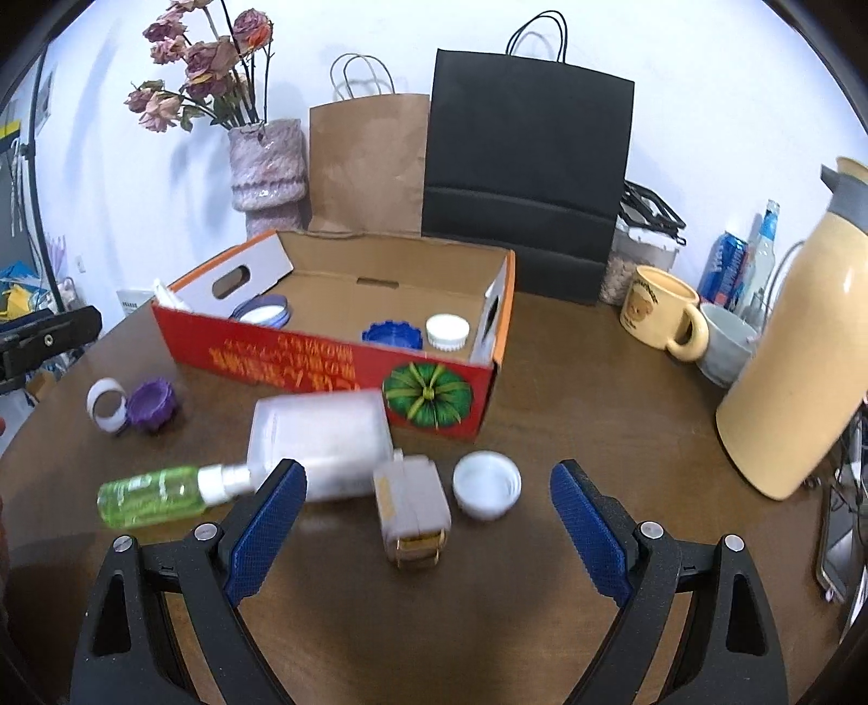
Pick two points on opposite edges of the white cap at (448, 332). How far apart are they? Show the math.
Physical size ≈ 4.0 cm
Edges: (426, 332), (469, 332)
Apparent size = 469 - 426 = 43 px
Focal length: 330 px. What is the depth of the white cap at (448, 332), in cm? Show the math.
Distance from the camera = focal length × physical size / apparent size = 330 × 4.0 / 43 = 30.7 cm
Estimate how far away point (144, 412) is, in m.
0.200
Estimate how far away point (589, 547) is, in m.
0.075
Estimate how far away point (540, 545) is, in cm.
16.7
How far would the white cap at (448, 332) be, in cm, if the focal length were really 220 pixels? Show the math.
Distance from the camera = focal length × physical size / apparent size = 220 × 4.0 / 43 = 20.5 cm
